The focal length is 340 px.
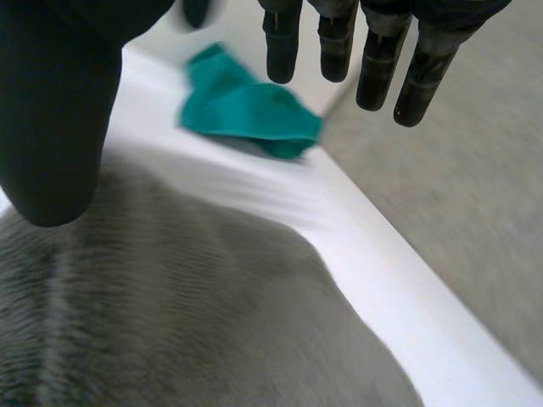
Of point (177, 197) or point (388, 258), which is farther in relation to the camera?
point (388, 258)

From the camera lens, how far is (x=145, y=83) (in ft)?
1.506

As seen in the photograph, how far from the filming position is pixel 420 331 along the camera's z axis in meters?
0.384

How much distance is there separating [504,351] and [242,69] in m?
0.620

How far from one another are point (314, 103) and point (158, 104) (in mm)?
479

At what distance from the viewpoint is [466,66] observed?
2.096 ft

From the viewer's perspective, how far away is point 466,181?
0.602 m

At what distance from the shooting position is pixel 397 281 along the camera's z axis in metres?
0.456

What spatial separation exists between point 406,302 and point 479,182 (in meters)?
0.302

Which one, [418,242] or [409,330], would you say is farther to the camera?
[418,242]

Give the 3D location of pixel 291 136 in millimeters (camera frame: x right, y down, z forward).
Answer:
(35, -96, 506)

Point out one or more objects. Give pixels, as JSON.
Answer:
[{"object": "grey towel", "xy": [195, 315]}]

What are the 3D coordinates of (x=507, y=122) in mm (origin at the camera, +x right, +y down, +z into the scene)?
(413, -135, 571)

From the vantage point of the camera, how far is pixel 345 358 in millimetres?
259

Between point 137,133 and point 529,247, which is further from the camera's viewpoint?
point 529,247

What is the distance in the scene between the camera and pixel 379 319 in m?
0.346

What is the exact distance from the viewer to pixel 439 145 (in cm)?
64.8

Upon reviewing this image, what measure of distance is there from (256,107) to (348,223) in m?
0.223
